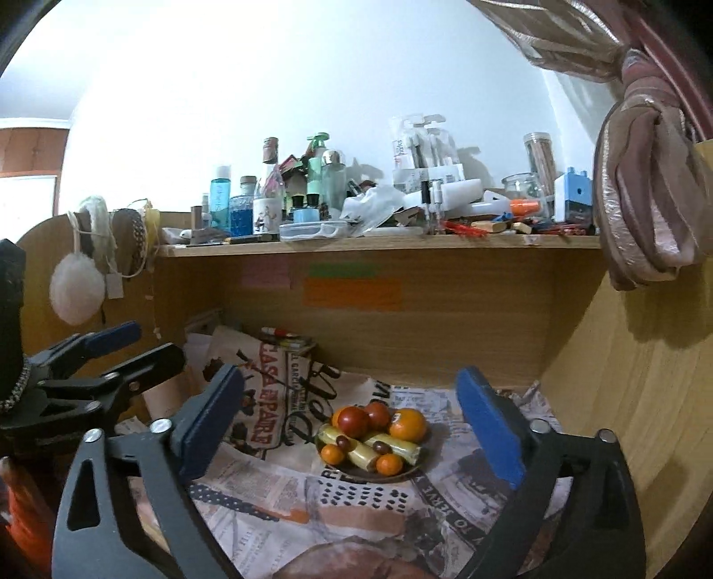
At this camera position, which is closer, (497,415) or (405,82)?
(497,415)

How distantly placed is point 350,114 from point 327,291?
393mm

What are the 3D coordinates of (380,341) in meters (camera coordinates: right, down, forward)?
(0.065, 0.097, 0.566)

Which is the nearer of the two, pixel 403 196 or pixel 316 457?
pixel 403 196

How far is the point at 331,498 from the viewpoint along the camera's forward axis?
0.990 feet

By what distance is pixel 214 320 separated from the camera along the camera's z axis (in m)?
0.654

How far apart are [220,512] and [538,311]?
2.068ft

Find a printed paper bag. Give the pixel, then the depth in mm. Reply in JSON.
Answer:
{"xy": [271, 379], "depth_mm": 511}

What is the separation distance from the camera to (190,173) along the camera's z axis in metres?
0.656

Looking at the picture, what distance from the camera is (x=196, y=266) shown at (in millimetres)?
594

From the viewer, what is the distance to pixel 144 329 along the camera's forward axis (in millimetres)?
437

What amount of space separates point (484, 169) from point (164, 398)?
2.521ft

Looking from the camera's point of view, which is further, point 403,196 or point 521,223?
point 403,196

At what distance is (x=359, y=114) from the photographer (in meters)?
0.497

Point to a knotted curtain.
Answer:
[646,223]

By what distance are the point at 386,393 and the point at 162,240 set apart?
21.76 inches

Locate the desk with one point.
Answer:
(624,401)

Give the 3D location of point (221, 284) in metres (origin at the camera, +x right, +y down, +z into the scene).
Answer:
(-0.331, -0.027, 0.663)

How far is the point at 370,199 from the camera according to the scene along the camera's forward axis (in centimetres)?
35.4

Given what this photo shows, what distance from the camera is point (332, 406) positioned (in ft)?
1.730

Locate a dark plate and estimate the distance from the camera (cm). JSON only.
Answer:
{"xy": [403, 474], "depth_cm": 32.4}
